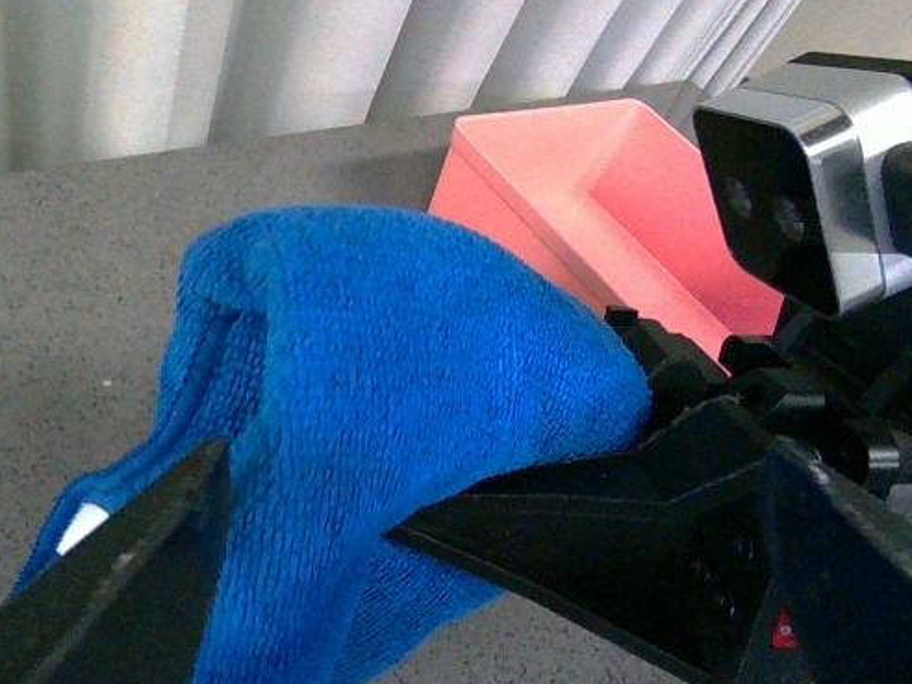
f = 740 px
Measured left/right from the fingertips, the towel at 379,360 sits 17 millimetres to the left.
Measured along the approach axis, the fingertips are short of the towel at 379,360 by 37 millimetres.
